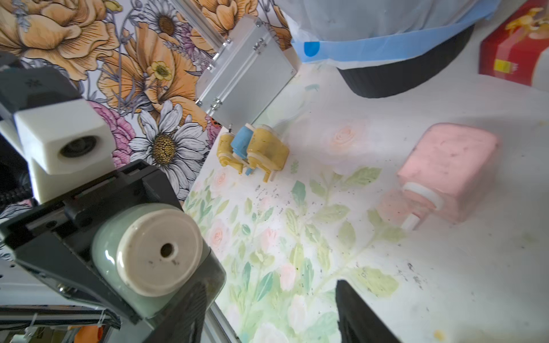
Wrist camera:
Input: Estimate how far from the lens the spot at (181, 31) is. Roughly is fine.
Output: 27 inches
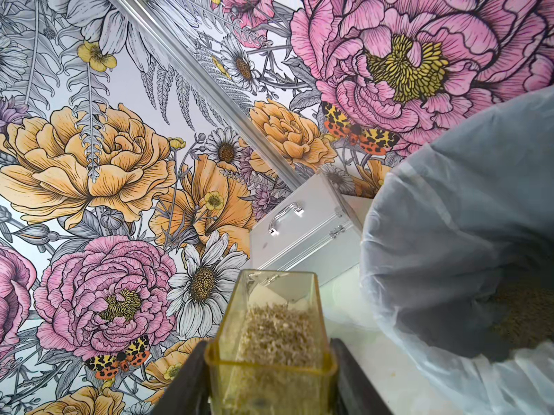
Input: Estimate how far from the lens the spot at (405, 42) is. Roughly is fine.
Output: 11 inches
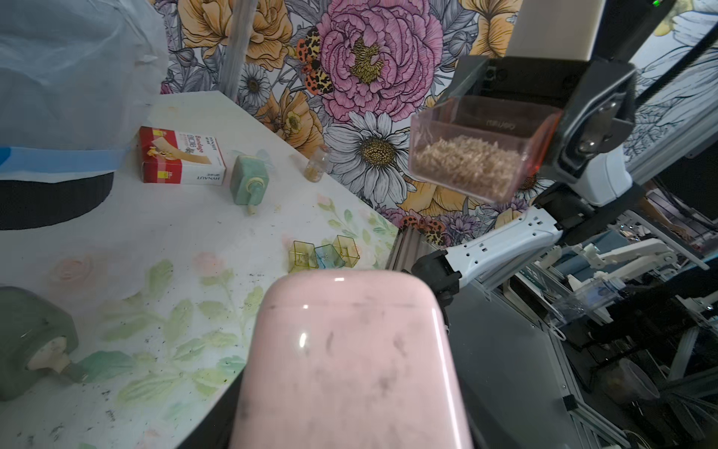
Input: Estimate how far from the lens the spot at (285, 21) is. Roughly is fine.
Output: 28 inches
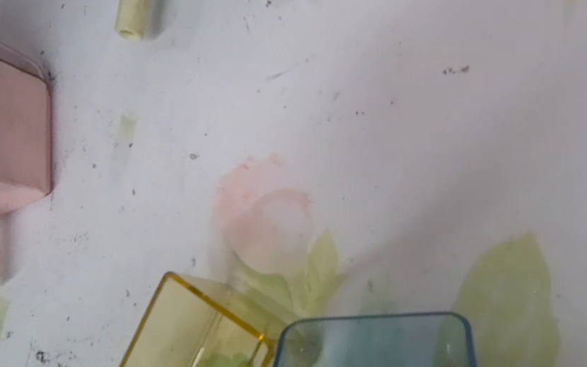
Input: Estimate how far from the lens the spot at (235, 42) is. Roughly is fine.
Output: 8 inches
